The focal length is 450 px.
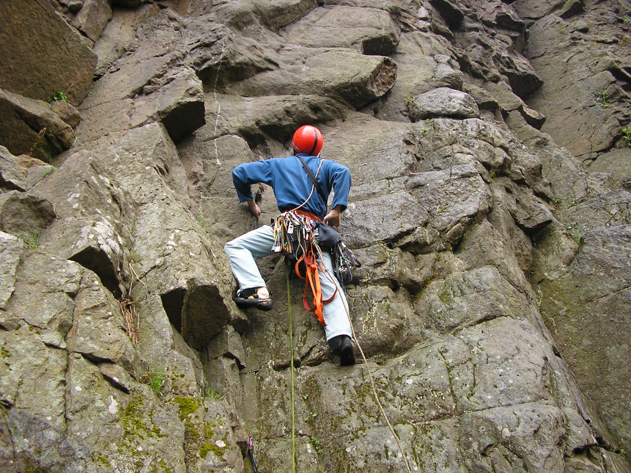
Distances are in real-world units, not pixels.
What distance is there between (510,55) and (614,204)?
5.78 meters

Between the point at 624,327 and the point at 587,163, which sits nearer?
the point at 624,327

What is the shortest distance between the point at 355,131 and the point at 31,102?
13.1 ft

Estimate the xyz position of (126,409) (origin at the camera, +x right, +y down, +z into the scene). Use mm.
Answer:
(-1038, 951, 2444)

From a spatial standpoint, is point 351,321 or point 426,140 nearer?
point 351,321

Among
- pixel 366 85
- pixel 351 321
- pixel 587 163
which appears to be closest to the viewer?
pixel 351 321

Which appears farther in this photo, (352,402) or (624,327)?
(624,327)

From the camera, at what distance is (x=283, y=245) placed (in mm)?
4142

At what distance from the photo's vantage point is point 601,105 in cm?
869

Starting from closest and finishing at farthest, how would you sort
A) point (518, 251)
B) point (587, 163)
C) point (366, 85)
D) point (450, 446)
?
point (450, 446) < point (518, 251) < point (366, 85) < point (587, 163)

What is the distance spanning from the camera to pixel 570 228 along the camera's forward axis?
5784 mm

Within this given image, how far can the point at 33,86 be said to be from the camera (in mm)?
5031

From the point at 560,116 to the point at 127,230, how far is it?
884cm

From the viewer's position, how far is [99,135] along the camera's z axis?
5.24 meters

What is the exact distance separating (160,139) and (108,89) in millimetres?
1644

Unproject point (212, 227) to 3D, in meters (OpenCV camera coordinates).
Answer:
(-1.10, -0.09, 4.75)

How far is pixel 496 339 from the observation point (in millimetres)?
3683

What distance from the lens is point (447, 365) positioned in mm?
3595

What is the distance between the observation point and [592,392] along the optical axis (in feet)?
13.9

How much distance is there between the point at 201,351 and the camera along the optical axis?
12.1 feet

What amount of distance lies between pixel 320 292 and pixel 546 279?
9.13 feet

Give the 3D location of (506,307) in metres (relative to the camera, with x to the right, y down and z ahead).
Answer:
(1.67, 0.63, 3.94)

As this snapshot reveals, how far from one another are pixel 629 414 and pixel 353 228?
3.03 meters
